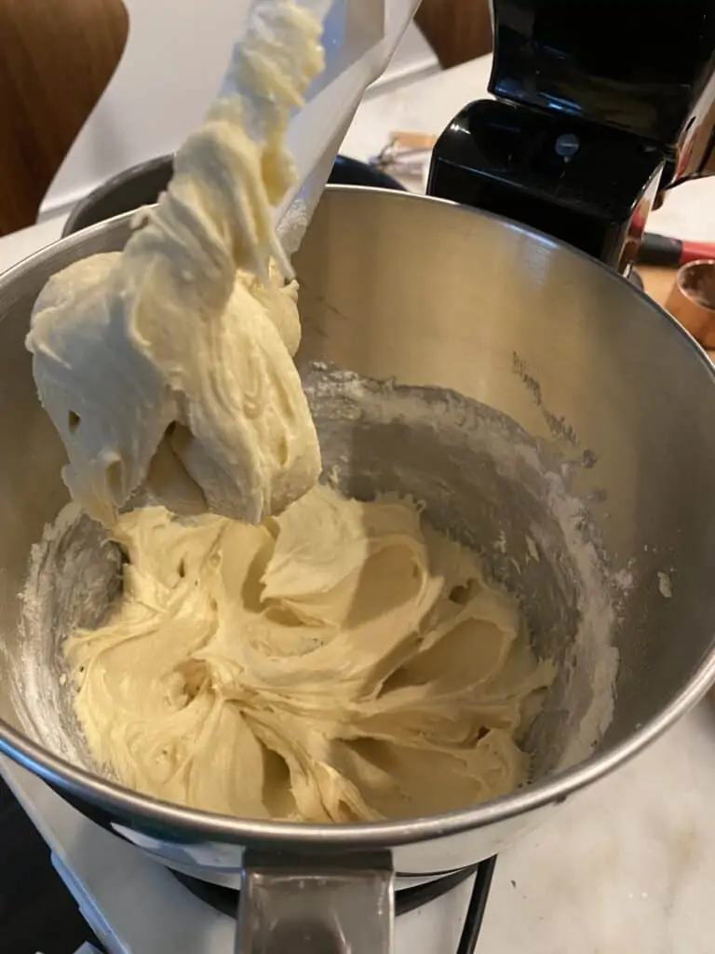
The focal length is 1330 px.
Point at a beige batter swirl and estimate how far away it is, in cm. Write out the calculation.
Location: (306, 666)
Edges: (66, 650), (546, 681)
Span in pixels = √((546 - 66)² + (681 - 650)²) = 481 px
Real span ≈ 16.0 cm
Distance = focal length × real span / span in pixels = 1330 × 16.0 / 481 = 44.2 cm
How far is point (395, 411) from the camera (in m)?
0.472
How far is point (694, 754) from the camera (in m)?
0.402
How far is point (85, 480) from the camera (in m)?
0.357
